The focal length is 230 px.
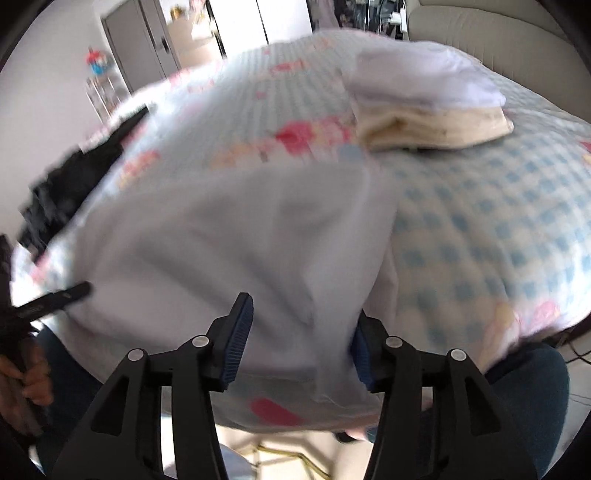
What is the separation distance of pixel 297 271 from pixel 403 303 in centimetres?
7.3

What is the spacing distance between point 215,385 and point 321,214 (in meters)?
0.114

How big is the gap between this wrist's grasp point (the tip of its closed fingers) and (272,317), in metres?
0.016

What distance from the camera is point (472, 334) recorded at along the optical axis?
0.110m

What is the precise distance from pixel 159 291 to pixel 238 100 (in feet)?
1.672

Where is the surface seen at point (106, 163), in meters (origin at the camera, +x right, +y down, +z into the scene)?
(-0.489, -0.204, 0.420)

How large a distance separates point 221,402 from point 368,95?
1.049 ft

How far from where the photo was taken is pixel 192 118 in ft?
1.559

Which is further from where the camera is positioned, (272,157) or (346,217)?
(272,157)

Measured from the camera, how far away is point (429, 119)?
7.77 inches

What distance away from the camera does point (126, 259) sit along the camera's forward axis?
15.9 centimetres

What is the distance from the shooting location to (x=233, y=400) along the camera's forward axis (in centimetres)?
11.9

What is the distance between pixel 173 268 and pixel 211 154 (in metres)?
0.227

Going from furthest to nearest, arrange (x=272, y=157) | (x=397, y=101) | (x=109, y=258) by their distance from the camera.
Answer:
(x=272, y=157) > (x=397, y=101) > (x=109, y=258)

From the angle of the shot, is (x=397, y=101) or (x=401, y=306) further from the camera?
(x=397, y=101)

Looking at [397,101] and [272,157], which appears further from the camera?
[272,157]

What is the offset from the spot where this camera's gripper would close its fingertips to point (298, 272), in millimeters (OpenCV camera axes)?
(2, -18, 3)

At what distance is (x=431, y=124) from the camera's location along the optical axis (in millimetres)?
199

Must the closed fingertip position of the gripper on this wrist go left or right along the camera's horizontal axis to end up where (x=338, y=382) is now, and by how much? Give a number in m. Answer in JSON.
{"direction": "right", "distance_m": 0.021}

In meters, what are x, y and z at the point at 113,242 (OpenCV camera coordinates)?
(-0.174, 0.002, 0.169)

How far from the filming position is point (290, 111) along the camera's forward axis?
36.4 cm

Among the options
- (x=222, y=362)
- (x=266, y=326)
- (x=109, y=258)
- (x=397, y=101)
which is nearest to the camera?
(x=222, y=362)

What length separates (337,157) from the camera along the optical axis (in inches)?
9.71

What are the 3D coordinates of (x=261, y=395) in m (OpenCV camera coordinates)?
(-0.020, 0.098, 0.119)

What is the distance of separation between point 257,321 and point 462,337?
13.7cm

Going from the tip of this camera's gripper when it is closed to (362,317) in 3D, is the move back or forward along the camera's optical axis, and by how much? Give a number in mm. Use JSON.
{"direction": "back", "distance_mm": 36}

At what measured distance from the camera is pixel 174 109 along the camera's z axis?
613mm
